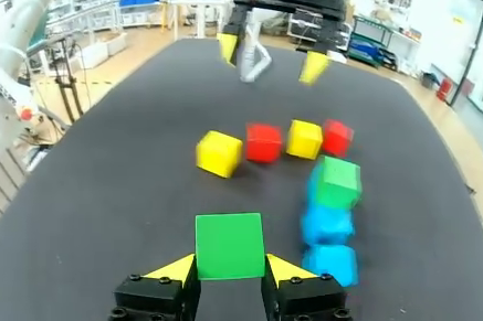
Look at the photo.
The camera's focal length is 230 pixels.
If the solid red cube located at [262, 137] and the green cube located at [228, 238] were towed in a line straight toward the camera, would the solid red cube located at [262, 137] be in front? Answer: no
If a sonar at the camera pinged, whose echo would come back first, the green cube located at [228, 238] or the solid red cube located at [262, 137]? Answer: the green cube
